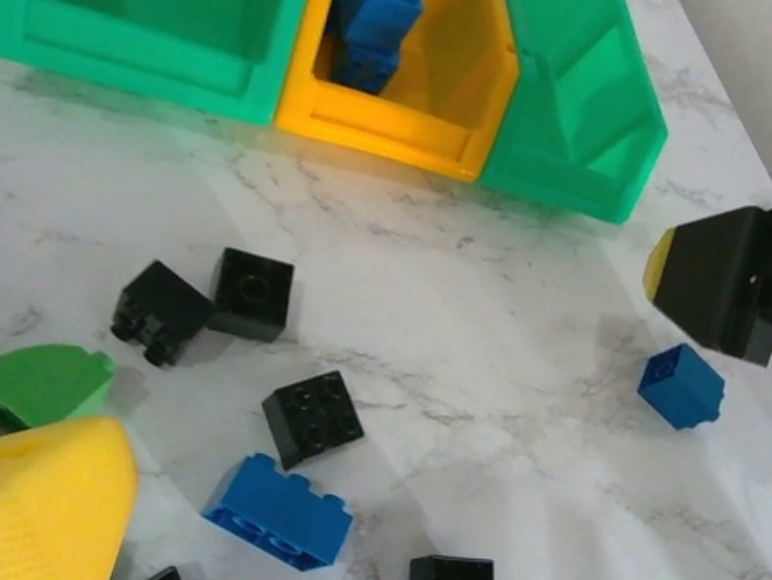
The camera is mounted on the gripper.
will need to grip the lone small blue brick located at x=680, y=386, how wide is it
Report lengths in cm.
Best guess: 5.3 cm.

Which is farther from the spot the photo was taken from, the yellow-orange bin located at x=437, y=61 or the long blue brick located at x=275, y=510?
The yellow-orange bin is deeper.

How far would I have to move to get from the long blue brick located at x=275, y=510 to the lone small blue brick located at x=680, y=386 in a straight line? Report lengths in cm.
25.7 cm

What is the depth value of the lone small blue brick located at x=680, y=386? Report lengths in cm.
The lone small blue brick located at x=680, y=386 sits about 38.9 cm away.

